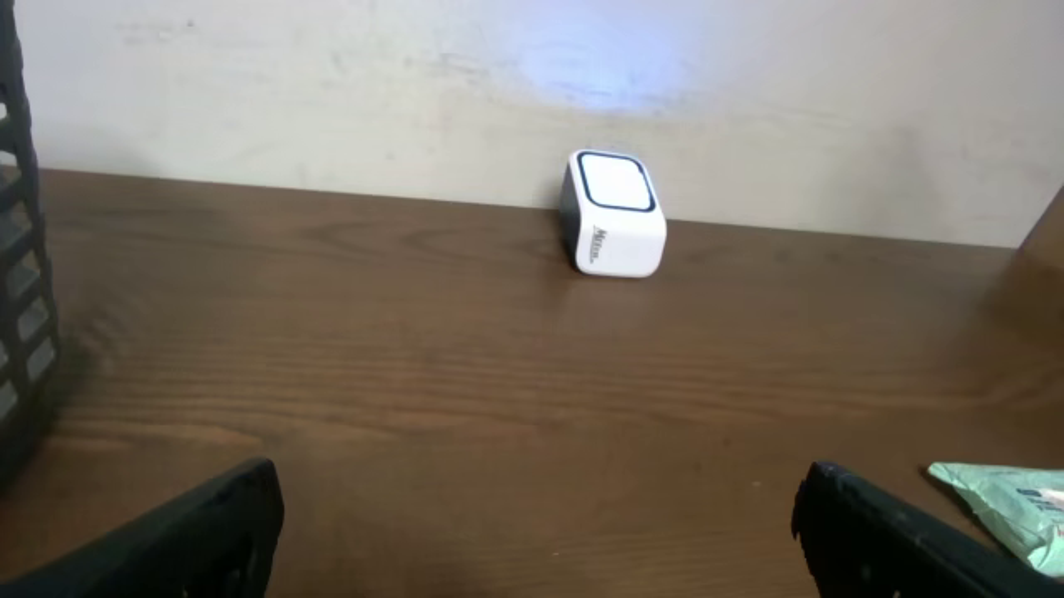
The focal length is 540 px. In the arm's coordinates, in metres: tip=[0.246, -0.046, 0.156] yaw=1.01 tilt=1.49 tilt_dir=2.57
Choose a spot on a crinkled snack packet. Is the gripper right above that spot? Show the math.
Crinkled snack packet: at (1014, 495)
Going straight down, the gripper lands: below the image
Error right in the image ≈ 0.327 m
Error up in the image ≈ 0.158 m
Image right, in the arm's axes = (cos(yaw), sin(yaw)) = (cos(1.01), sin(1.01)) = (0.532, 0.847)
Image up, in the arm's axes = (-sin(yaw), cos(yaw)) = (-0.847, 0.532)
Move = error right × image right + error up × image up = 0.327 × (0.532, 0.847) + 0.158 × (-0.847, 0.532) = (0.040, 0.361) m
New position = tip + move = (0.246, -0.046) + (0.040, 0.361) = (0.286, 0.315) m
Distance to move = √(0.040² + 0.361²) = 0.363 m
Lined up (within 0.02 m)? 0.363 ≥ 0.02, so no
